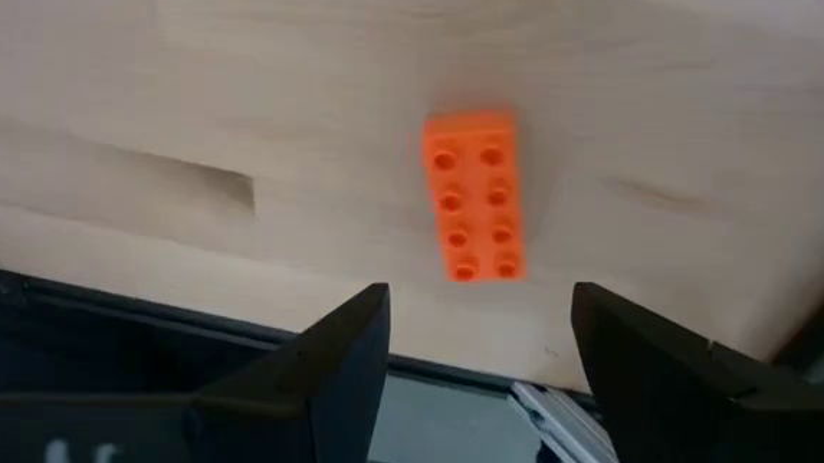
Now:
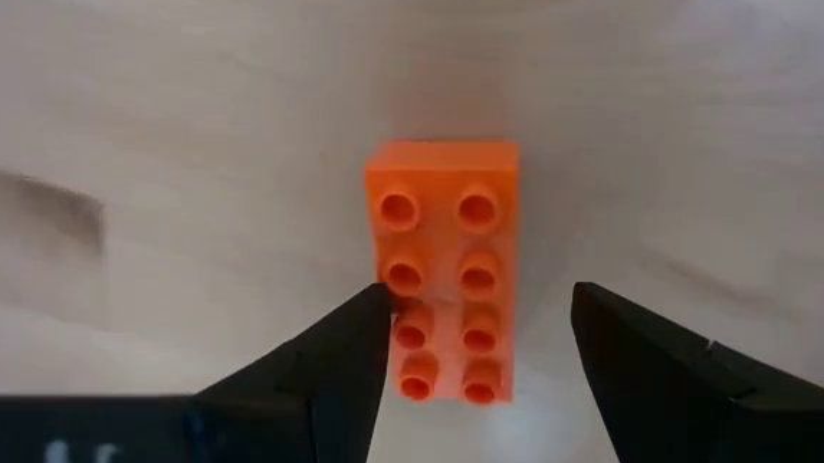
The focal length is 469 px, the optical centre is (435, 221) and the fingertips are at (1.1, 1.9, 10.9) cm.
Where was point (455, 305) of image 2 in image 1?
[484, 217]
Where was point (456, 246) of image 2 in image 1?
[482, 181]
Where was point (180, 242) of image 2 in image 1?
[303, 197]
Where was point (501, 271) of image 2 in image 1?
[511, 193]
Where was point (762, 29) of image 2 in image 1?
[674, 20]
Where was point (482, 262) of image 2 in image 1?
[499, 189]
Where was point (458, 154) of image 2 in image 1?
[473, 122]
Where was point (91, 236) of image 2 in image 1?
[247, 198]
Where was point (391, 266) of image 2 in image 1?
[443, 198]
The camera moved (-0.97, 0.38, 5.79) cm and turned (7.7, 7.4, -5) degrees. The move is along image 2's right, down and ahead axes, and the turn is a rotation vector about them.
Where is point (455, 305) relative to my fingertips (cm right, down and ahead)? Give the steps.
Same point in image 1: (484, 217)
Lens distortion: small
With the camera's turn undone = (484, 217) rotated by (-7.7, -7.4, 5) degrees = (421, 282)
Shift in x = 421 - 455 = -34 px
Pixels from centre = 421 - 435 = -14 px
Depth = (focal length * move right - pixels from centre * move ahead) / shift = (469 * (-0.97) - (-14) * 5.79) / (-34) = (-454.93 - (-81.06)) / (-34) = -373.87 / (-34) = 11.0 cm
Right of the camera = (x - centre x) * depth / focal length = (455 - 435) * 11.0 / 469 = 0.5 cm
Down from the camera = (y - centre y) * depth / focal length = (305 - 221) * 11.0 / 469 = 2.0 cm
From the fingertips = (right, down, depth) - fingertips = (0.5, 2.0, 11.0) - (1.1, 1.9, 10.9) = (-0.6, 0.1, 0.1) cm
Would closing now pinch that exact spot? yes
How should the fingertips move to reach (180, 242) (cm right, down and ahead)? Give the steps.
Same point in image 1: (303, 197)
Lens distortion: small
With the camera's turn undone = (303, 197) rotated by (-7.7, -7.4, 5) degrees = (235, 246)
Shift in x = 235 - 180 = 55 px
Pixels from centre = 235 - 435 = -200 px
Depth = (focal length * move right - pixels from centre * move ahead) / shift = (469 * (-0.97) - (-200) * 5.79) / 55 = (-454.93 - (-1158)) / 55 = 703.07 / 55 = 12.8 cm
Right of the camera = (x - centre x) * depth / focal length = (180 - 435) * 12.8 / 469 = -7.0 cm
Down from the camera = (y - centre y) * depth / focal length = (242 - 221) * 12.8 / 469 = 0.6 cm
From the fingertips = (right, down, depth) - fingertips = (-7.0, 0.6, 12.8) - (1.1, 1.9, 10.9) = (-8.1, -1.3, 1.9) cm
Would closing now pinch that exact spot? no
